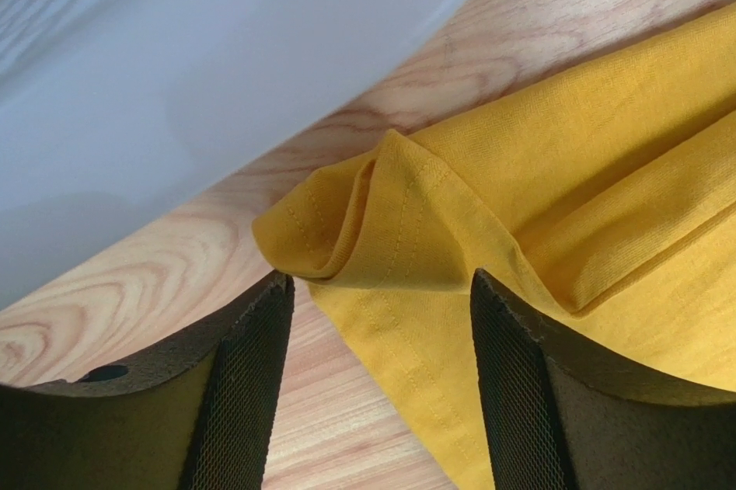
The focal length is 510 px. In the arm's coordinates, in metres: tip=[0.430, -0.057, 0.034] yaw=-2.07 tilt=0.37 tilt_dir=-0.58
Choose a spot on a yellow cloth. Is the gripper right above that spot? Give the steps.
Yellow cloth: at (650, 188)
Spot straight below the gripper: (380, 278)
Offset right in the picture ≈ 0.079 m
Offset up in the picture ≈ 0.026 m
Picture right, in the arm's axes = (cos(yaw), sin(yaw)) = (cos(-2.07), sin(-2.07)) = (-0.479, -0.878)
Picture up, in the arm's axes = (-sin(yaw), cos(yaw)) = (0.878, -0.479)
Move = offset right · picture right + offset up · picture up = 0.079 · (-0.479, -0.878) + 0.026 · (0.878, -0.479) = (-0.015, -0.082) m
New position = tip + move = (0.430, -0.057) + (-0.015, -0.082) = (0.415, -0.139) m
Distance to move = √((-0.015)² + (-0.082)²) = 0.083 m
Lined up (within 0.02 m)? 0.083 ≥ 0.02, so no
